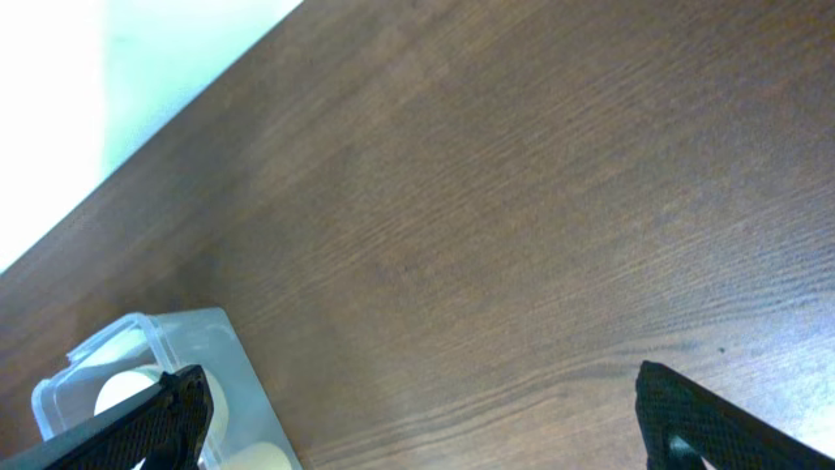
[request] Please say distance from gripper finger tip until the container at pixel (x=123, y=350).
1) 44.3 cm 2) 83.2 cm
[reply] 1
